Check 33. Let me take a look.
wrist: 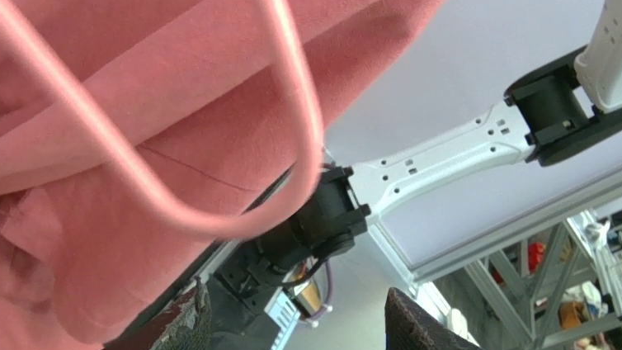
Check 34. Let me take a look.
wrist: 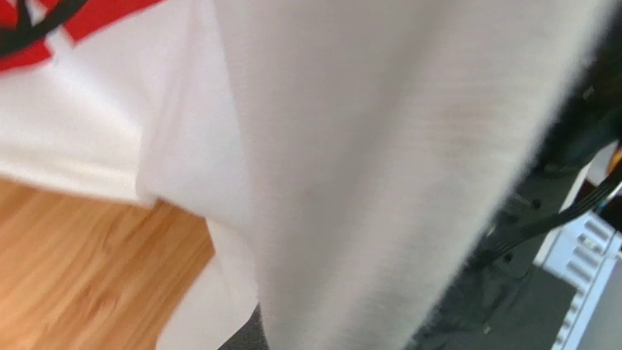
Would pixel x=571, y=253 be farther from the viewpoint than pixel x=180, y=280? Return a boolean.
true

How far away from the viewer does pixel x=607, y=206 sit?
The camera is 0.34m from pixel x=607, y=206.

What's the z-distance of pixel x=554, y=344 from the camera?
I'd say 0.30m.

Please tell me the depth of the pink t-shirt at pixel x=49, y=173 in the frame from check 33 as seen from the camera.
It's about 0.28m away.

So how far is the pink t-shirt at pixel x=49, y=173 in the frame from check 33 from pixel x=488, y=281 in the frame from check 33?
That's roughly 3.06m.

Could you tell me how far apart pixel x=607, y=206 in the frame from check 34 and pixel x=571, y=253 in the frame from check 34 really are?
It comes to 0.05m.

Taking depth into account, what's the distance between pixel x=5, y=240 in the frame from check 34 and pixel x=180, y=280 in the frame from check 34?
roughly 0.09m

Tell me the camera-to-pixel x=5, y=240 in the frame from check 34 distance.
It's roughly 0.26m from the lens.

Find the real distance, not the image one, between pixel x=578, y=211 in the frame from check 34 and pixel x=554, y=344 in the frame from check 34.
Somewhere around 0.08m.

